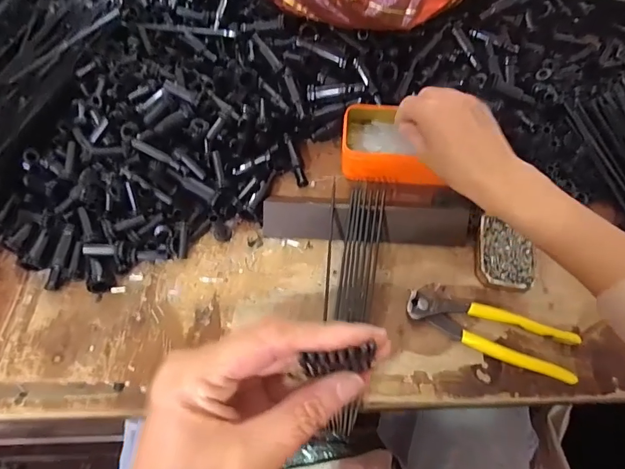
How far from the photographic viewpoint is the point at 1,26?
48.1 cm

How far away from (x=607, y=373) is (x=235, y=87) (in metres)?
0.486

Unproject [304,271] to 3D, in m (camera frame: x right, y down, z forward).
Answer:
(-0.006, 0.038, 0.450)

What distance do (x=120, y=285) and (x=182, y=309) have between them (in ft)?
0.226

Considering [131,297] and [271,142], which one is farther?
[271,142]

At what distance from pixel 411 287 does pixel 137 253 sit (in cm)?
28.1

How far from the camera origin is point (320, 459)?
3.336ft

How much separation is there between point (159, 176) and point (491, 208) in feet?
1.084

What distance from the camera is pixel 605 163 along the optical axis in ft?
1.496

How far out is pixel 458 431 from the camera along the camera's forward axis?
434mm

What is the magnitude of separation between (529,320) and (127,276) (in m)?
0.399

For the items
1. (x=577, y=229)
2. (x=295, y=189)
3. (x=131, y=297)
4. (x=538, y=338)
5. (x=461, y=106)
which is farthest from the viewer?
(x=295, y=189)

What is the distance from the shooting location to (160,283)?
451 mm

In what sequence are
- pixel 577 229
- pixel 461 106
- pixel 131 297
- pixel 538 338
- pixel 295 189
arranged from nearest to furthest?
pixel 577 229, pixel 461 106, pixel 538 338, pixel 131 297, pixel 295 189

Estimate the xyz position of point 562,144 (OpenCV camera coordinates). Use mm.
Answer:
(296, -107, 475)

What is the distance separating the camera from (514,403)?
37.8cm

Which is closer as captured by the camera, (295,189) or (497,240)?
(497,240)

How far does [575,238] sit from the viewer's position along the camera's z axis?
0.300 m

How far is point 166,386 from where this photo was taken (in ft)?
0.643

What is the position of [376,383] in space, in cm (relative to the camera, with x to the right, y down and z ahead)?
(6.0, 13.6, 39.1)

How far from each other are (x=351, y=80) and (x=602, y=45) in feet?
1.245

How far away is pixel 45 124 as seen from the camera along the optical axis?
0.479m

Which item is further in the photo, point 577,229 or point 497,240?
point 497,240
